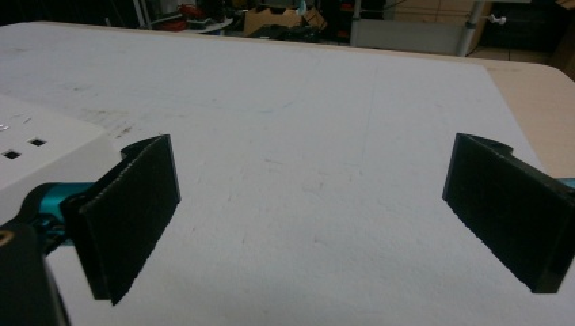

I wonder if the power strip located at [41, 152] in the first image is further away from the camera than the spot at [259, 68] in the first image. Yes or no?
no
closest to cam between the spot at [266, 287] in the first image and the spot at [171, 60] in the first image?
the spot at [266, 287] in the first image
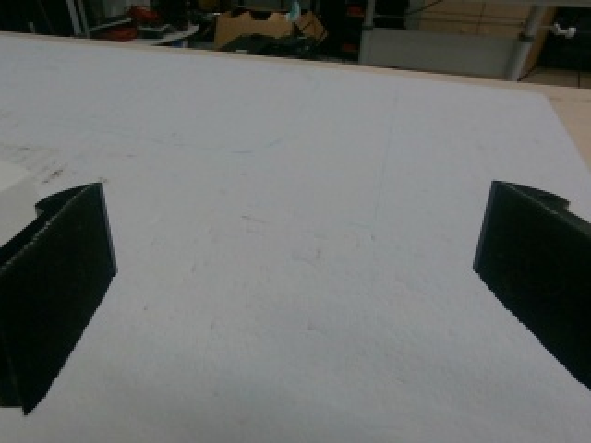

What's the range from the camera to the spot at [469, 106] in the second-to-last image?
274 millimeters
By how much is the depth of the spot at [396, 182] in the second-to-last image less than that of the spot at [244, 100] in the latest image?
149 millimeters
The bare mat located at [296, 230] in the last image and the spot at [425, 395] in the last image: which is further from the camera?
the bare mat located at [296, 230] in the last image
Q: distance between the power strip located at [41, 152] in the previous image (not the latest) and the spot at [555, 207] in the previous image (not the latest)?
223 millimeters
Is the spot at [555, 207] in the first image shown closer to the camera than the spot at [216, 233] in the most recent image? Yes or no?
yes
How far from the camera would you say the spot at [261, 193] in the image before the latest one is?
184 millimeters
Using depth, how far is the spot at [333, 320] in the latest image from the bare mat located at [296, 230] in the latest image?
57 millimeters
